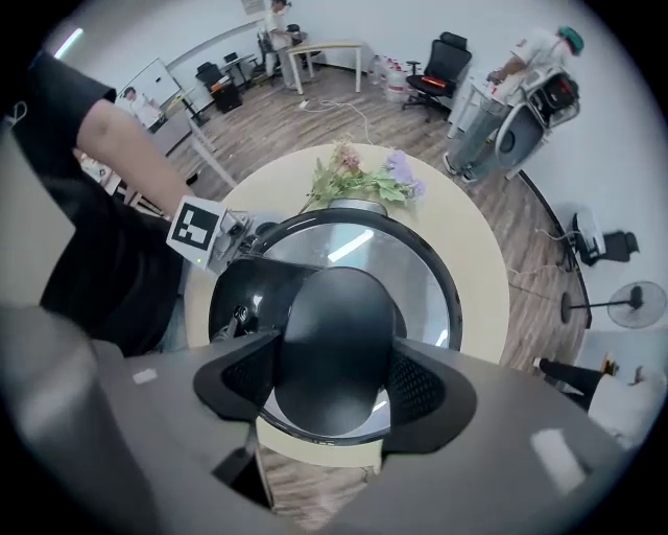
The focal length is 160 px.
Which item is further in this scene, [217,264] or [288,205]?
[288,205]

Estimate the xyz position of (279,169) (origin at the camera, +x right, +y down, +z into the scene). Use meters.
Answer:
(-0.182, -0.315, 0.480)

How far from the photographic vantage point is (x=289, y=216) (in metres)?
0.431

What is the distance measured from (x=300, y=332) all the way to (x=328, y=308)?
21 millimetres

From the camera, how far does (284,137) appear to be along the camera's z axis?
162.2 centimetres

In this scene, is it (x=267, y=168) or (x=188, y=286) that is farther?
(x=267, y=168)

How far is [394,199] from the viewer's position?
1.239 feet

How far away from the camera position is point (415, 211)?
406 mm

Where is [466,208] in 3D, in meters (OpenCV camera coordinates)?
(0.426, -0.170, 0.399)

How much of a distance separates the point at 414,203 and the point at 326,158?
12.63 inches

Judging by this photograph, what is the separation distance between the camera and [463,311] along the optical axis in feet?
1.095

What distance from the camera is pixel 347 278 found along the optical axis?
8.4 centimetres

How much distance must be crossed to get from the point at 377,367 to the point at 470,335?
17.23 inches

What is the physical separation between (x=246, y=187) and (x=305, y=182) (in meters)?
0.210

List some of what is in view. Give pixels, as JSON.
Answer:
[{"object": "lid", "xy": [423, 261]}]

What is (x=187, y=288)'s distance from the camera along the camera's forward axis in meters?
0.384

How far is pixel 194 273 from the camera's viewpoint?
392mm

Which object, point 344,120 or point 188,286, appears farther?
point 344,120
